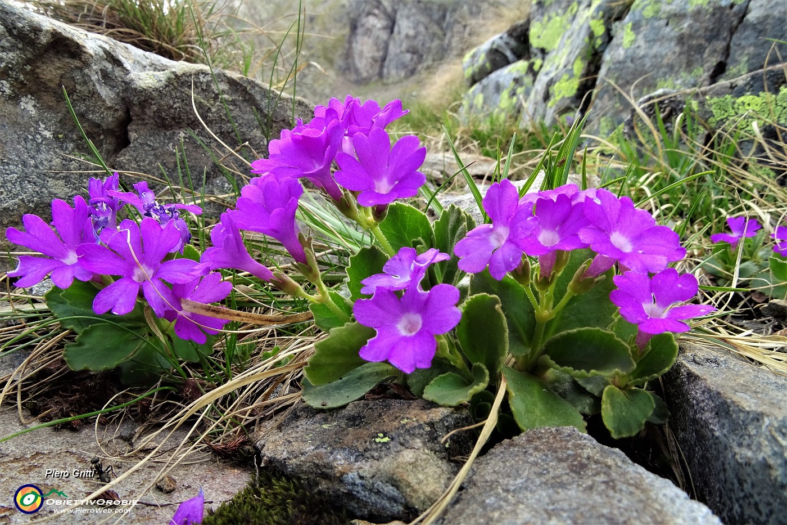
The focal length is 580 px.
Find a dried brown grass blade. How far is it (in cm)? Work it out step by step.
Location: (240, 314)
Edges: (180, 305), (311, 318)
Size in pixels = √((311 − 180)² + (318 − 305)²) = 132 px
Physical size ≈ 3.5 cm
Distance from the camera = focal length × physical size / size in pixels = 580 × 3.5 / 132 = 15.4 cm
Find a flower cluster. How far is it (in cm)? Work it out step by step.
Location: (593, 232)
Edges: (485, 208), (711, 308)
Size in pixels = √((711 − 485)² + (308 − 208)²) = 247 px
Physical size ≈ 5.6 cm
Distance from the camera = focal length × physical size / size in pixels = 580 × 5.6 / 247 = 13.1 cm
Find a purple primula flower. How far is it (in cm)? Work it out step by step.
Location: (138, 267)
Edges: (86, 268), (196, 263)
Size in pixels = √((196 − 86)² + (268 − 263)²) = 110 px
Physical size ≈ 2.8 cm
Distance from the camera = focal length × physical size / size in pixels = 580 × 2.8 / 110 = 14.8 cm
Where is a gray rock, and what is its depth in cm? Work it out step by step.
Location: (372, 454)
Edges: (261, 452), (468, 452)
Size in pixels = 468 − 261 = 207 px
Physical size ≈ 5.0 cm
Distance from the camera = focal length × physical size / size in pixels = 580 × 5.0 / 207 = 14.0 cm
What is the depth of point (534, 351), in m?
0.16
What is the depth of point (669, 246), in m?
0.13
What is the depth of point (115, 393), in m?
0.19
